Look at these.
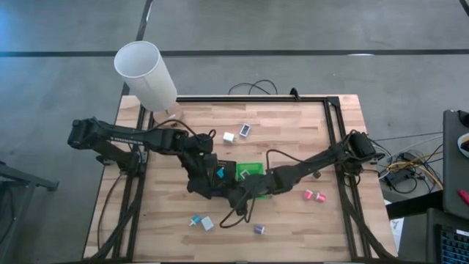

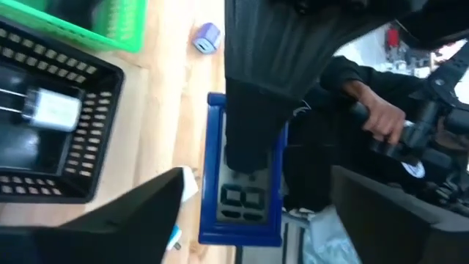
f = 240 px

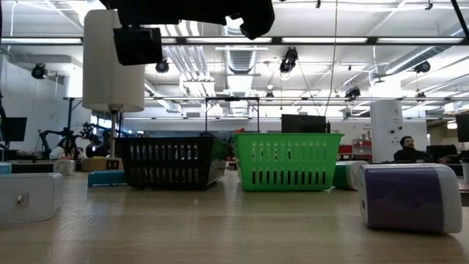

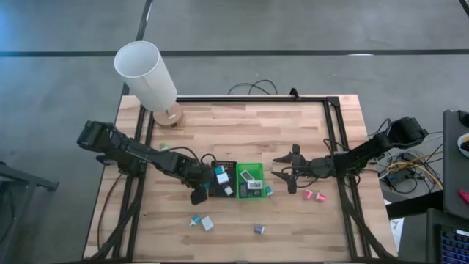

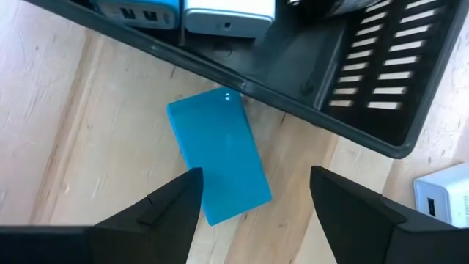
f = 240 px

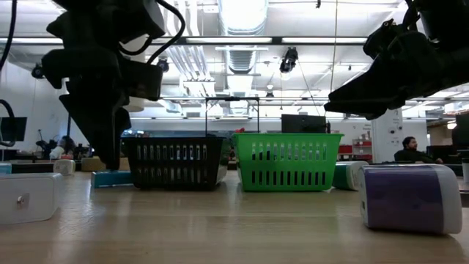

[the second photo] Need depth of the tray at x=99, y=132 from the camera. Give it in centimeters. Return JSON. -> {"estimate_cm": 19.7}
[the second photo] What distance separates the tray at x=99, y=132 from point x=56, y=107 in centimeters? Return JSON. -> {"estimate_cm": 3.5}
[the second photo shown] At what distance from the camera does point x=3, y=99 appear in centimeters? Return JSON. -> {"estimate_cm": 17.9}
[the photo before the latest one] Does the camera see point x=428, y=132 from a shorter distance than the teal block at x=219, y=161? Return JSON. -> {"estimate": false}
